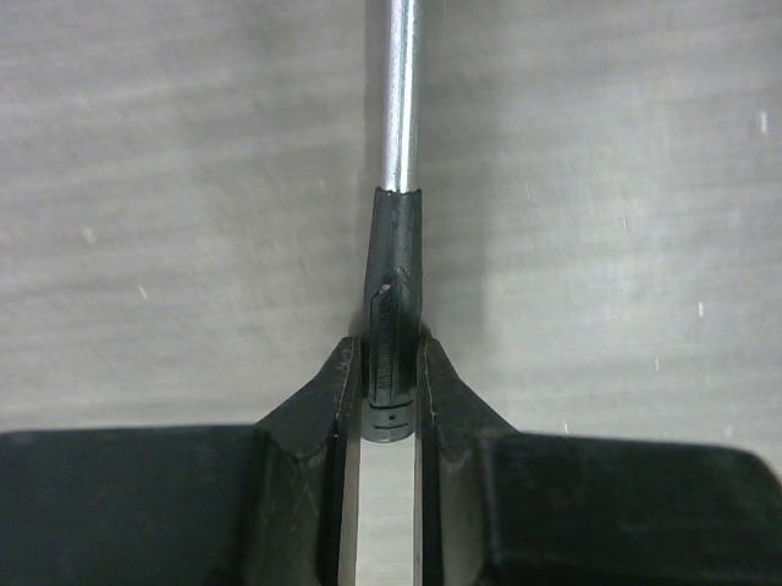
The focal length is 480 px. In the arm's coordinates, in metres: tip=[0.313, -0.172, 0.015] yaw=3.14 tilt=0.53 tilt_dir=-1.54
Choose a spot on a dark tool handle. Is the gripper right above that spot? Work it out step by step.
Dark tool handle: at (392, 286)
Spot straight below the gripper: (383, 349)
Gap right in the picture ~ 0.003 m
Gap up in the picture ~ 0.025 m
Picture right, in the arm's axes = (cos(yaw), sin(yaw)) = (cos(3.14), sin(3.14)) = (-1.000, 0.002)
Picture up, in the arm's axes = (-sin(yaw), cos(yaw)) = (-0.002, -1.000)
Move = gap right * picture right + gap up * picture up = 0.003 * (-1.000, 0.002) + 0.025 * (-0.002, -1.000) = (-0.003, -0.025) m
Target = tip + move = (0.313, -0.172) + (-0.003, -0.025) = (0.310, -0.197) m
Distance to move = sqrt((-0.003)**2 + (-0.025)**2) = 0.025 m
Lined up (within 0.02 m)? 0.025 >= 0.02, so no
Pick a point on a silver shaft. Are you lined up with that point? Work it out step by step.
Silver shaft: at (400, 155)
Spot straight below the gripper: (383, 349)
Gap right in the picture ~ 0.004 m
Gap up in the picture ~ 0.059 m
Picture right, in the arm's axes = (cos(yaw), sin(yaw)) = (cos(3.14), sin(3.14)) = (-1.000, 0.002)
Picture up, in the arm's axes = (-sin(yaw), cos(yaw)) = (-0.002, -1.000)
Move = gap right * picture right + gap up * picture up = 0.004 * (-1.000, 0.002) + 0.059 * (-0.002, -1.000) = (-0.004, -0.059) m
Target = tip + move = (0.313, -0.172) + (-0.004, -0.059) = (0.309, -0.231) m
Distance to move = sqrt((-0.004)**2 + (-0.059)**2) = 0.059 m
Lined up (within 0.02 m)? 0.059 >= 0.02, so no
